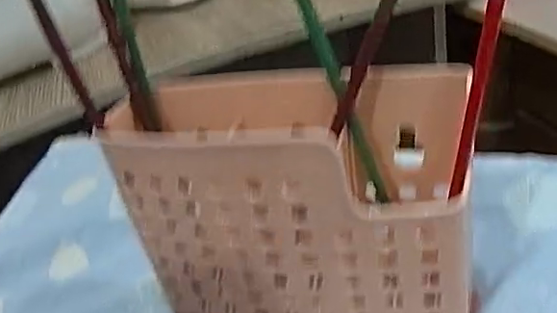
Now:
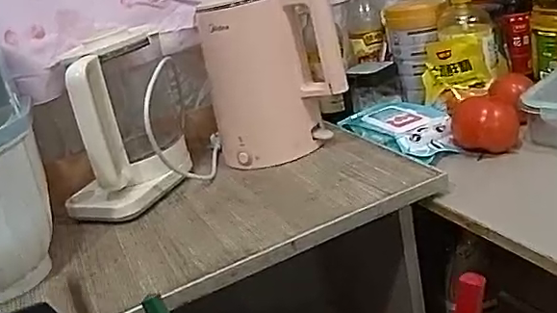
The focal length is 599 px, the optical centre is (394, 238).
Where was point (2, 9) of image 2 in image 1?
out of view
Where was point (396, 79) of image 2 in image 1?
out of view
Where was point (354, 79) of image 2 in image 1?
out of view
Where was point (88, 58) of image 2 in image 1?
out of view
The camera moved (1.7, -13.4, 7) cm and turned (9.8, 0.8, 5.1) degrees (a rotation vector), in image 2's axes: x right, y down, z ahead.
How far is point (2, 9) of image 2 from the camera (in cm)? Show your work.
In image 1: out of view, so can't triangulate
Depth ≈ 62.9 cm
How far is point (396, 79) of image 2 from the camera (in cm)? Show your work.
In image 1: out of view, so can't triangulate
Depth ≈ 93.1 cm
